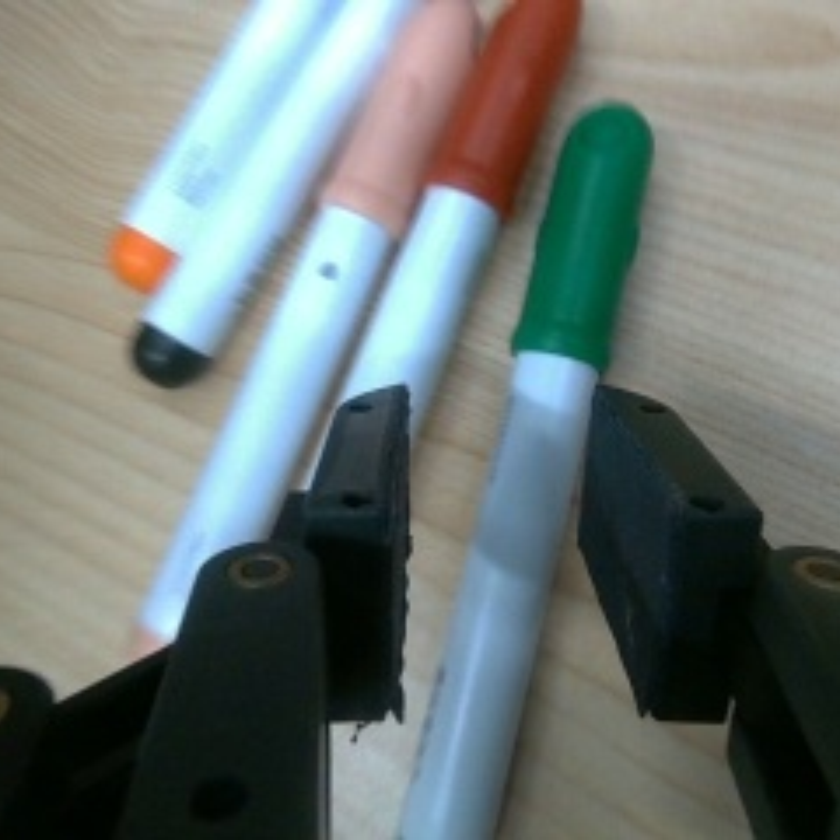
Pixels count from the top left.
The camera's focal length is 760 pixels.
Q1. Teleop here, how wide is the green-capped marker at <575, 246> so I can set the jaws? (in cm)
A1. About 1.6 centimetres.

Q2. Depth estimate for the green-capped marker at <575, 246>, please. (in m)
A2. About 0.127 metres.

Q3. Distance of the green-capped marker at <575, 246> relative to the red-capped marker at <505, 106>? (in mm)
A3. About 29 millimetres.

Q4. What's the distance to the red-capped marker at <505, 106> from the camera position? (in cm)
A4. About 13.3 centimetres.

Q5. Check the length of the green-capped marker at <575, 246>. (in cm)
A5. About 4.5 centimetres.

